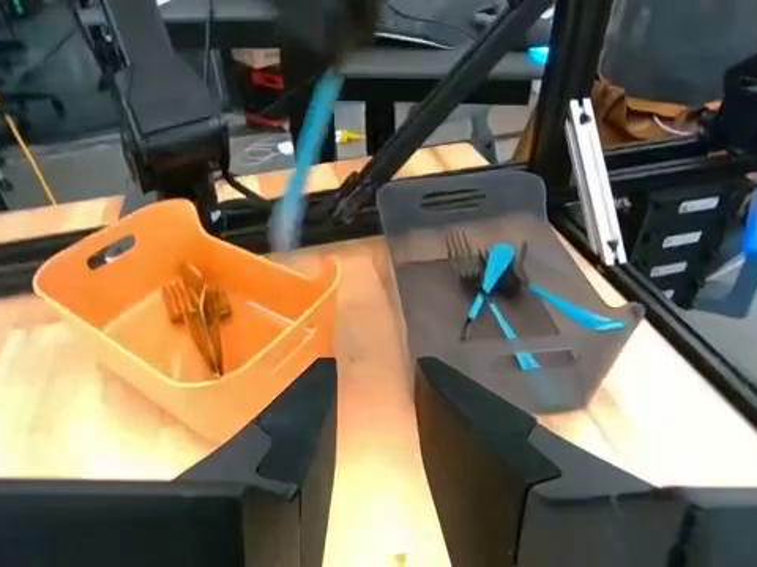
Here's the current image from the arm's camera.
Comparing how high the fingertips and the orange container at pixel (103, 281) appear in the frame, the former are lower.
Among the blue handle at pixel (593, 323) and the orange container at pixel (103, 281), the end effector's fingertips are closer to the blue handle.
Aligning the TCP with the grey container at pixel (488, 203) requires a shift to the right.
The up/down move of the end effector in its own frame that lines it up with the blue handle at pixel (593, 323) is 0.062 meters down.
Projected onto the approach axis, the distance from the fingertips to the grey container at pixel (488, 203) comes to 0.346 meters.
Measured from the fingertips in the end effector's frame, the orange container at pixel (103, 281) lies 0.191 meters to the left, 0.078 meters down and 0.289 meters forward.
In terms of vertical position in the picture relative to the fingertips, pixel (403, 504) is further down.
